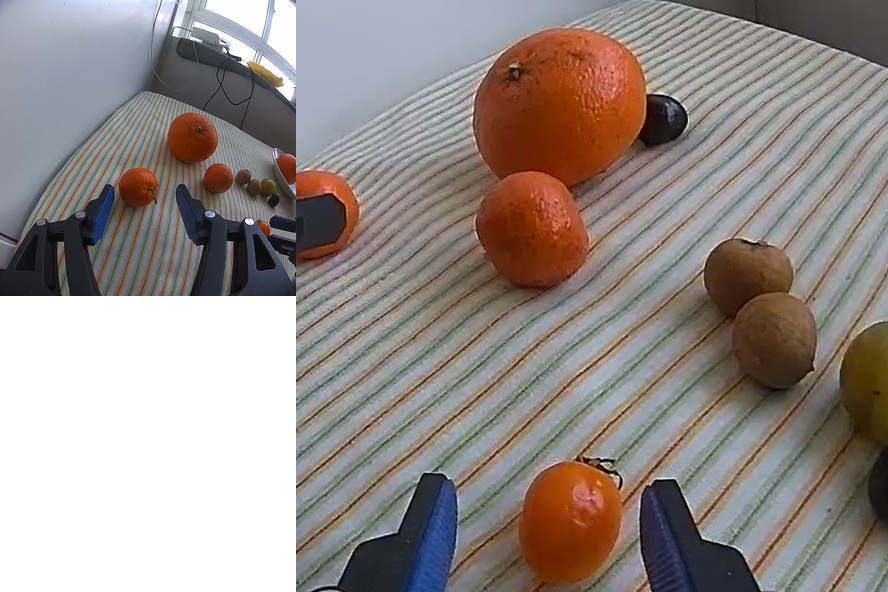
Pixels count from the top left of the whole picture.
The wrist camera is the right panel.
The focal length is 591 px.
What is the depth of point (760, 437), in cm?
14.8
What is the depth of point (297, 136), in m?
0.302
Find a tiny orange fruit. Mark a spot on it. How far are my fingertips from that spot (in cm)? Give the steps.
Where the fingertips would meet: pixel (546, 509), depth ≈ 12.9 cm
Tiny orange fruit: pixel (570, 519), depth ≈ 12.6 cm
Forward = object depth − fingertip depth = 12.6 − 12.9 = -0.3 cm
Right of the fingertips ≈ 0.5 cm
Down from the fingertips ≈ 0.2 cm
Distance = √(forward² + right² + down²) = √((-0.3)² + 0.5² + 0.2²) = 0.6 cm
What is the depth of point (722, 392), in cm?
16.1
